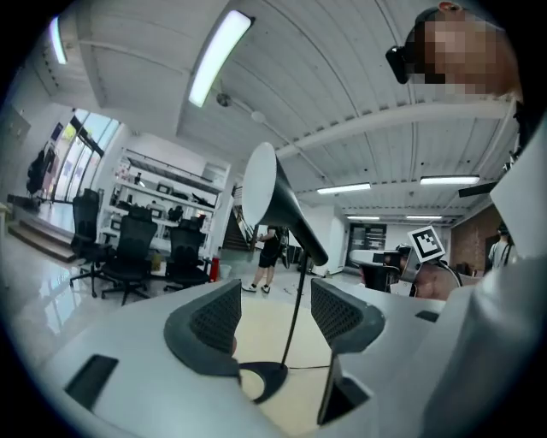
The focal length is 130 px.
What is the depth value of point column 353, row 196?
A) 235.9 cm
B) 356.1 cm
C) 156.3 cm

B

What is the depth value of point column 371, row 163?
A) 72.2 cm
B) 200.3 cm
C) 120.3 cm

B

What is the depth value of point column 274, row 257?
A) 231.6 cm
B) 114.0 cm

A

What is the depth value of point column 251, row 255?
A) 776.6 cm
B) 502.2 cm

B

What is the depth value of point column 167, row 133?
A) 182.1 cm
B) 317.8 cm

A

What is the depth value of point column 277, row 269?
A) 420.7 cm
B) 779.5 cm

A

